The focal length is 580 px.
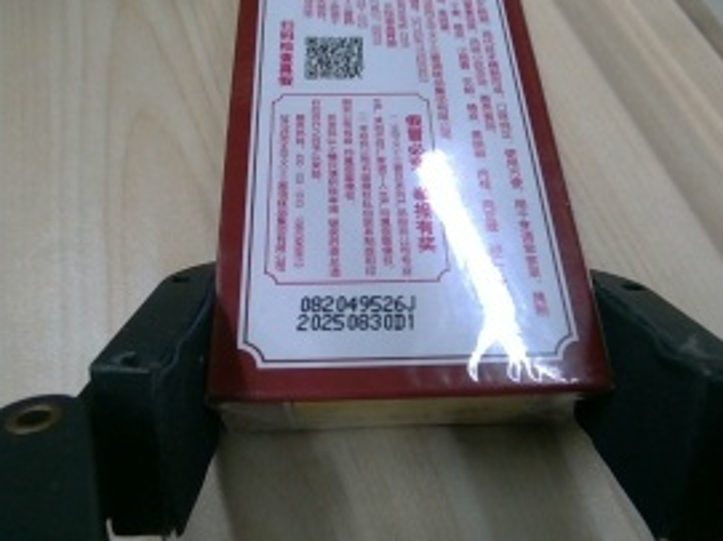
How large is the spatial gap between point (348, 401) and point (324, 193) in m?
0.03

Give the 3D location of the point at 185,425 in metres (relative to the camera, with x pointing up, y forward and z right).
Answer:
(-0.019, 0.071, -0.022)

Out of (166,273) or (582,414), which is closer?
(582,414)

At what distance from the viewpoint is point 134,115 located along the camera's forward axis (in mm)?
136

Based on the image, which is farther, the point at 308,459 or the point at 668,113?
the point at 668,113

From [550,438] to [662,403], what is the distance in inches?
1.55

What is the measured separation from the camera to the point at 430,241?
8.1 cm

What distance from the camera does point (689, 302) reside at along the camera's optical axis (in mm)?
118

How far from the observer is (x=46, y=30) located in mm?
148

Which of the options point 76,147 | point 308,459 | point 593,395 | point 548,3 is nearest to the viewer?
point 593,395

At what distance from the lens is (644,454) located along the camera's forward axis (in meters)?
0.07

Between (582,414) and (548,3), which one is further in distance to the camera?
(548,3)

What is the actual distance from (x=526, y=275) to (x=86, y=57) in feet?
0.41

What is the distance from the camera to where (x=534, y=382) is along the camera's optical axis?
73mm

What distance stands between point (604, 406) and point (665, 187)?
0.233 ft

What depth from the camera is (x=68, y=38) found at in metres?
0.15

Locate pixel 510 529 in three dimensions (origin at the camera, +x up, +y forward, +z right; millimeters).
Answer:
(-44, 99, 25)

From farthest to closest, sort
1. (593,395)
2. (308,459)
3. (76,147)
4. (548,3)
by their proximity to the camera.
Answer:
(548,3), (76,147), (308,459), (593,395)

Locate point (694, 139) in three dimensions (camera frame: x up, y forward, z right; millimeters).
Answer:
(30, 136, 77)

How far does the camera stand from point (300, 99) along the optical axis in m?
0.09

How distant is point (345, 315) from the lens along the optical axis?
0.08 metres

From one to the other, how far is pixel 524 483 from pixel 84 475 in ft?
0.25
